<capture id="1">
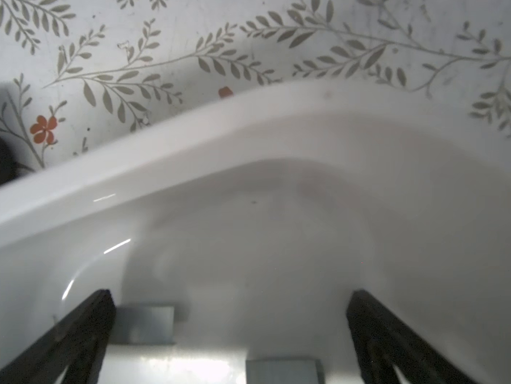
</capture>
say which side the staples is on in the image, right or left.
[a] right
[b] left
b
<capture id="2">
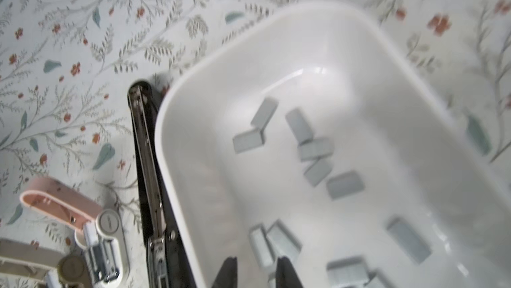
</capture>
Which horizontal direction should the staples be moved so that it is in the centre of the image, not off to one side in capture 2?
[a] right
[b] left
b
